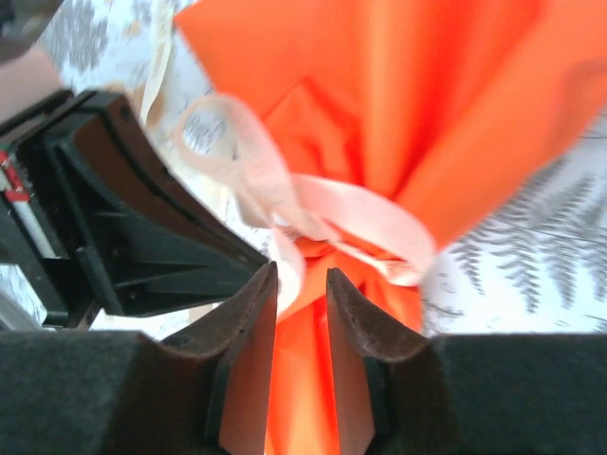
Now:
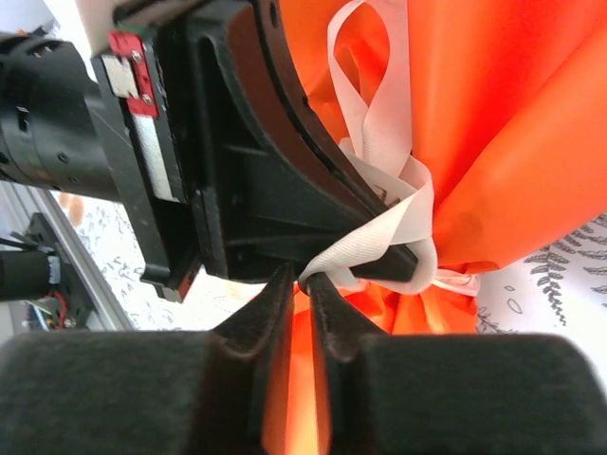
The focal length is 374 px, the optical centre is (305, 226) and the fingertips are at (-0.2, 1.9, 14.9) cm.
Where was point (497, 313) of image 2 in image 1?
[435, 295]
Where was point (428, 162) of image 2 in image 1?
[378, 173]
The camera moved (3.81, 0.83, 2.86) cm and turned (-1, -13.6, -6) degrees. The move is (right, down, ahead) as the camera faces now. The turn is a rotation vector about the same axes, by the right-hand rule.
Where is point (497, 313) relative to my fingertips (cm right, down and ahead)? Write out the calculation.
Match in image 1: (435, 295)
Lens distortion: small
Corrected for the turn = (435, 295) rotated by (1, 13.6, 6) degrees = (536, 316)
Parallax in x = 536 - 497 = 39 px
Pixels from centre = 536 - 305 = 231 px
Depth = (focal length × move right - pixels from centre × move ahead) / parallax = (374 × 3.81 - 231 × 2.86) / 39 = (1424.94 - 660.66) / 39 = 764.28 / 39 = 19.6 cm
Right of the camera = (x - centre x) × depth / focal length = (497 - 305) × 19.6 / 374 = 10.1 cm
Down from the camera = (y - centre y) × depth / focal length = (313 - 226) × 19.6 / 374 = 4.6 cm
From the fingertips = (right, down, depth) - fingertips = (10.1, 4.6, 19.6) - (-0.2, 1.9, 14.9) = (10.3, 2.7, 4.7) cm
Would the fingertips close on that exact spot? no
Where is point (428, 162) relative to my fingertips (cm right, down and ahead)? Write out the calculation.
Match in image 1: (378, 173)
Lens distortion: small
Corrected for the turn = (378, 173) rotated by (1, 13.6, 6) degrees = (483, 175)
Parallax in x = 483 - 428 = 55 px
Pixels from centre = 483 - 305 = 178 px
Depth = (focal length × move right - pixels from centre × move ahead) / parallax = (374 × 3.81 - 178 × 2.86) / 55 = (1424.94 - 509.08) / 55 = 915.86 / 55 = 16.7 cm
Right of the camera = (x - centre x) × depth / focal length = (428 - 305) × 16.7 / 374 = 5.5 cm
Down from the camera = (y - centre y) × depth / focal length = (162 - 226) × 16.7 / 374 = -2.9 cm
From the fingertips = (right, down, depth) - fingertips = (5.5, -2.9, 16.7) - (-0.2, 1.9, 14.9) = (5.7, -4.8, 1.8) cm
Would the fingertips close on that exact spot? no
